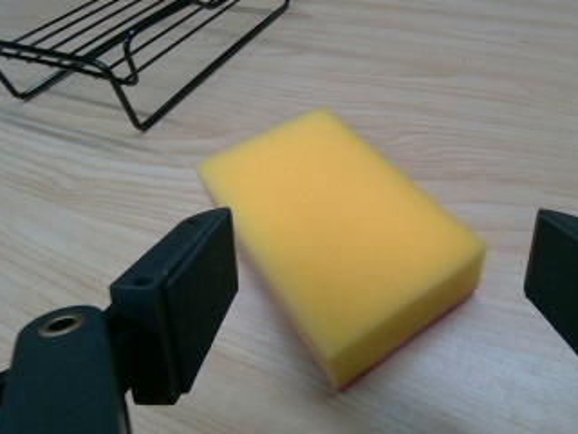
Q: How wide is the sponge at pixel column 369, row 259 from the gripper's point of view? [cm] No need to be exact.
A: About 7cm.
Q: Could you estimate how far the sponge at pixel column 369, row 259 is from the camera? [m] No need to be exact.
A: Estimated at 0.13m.
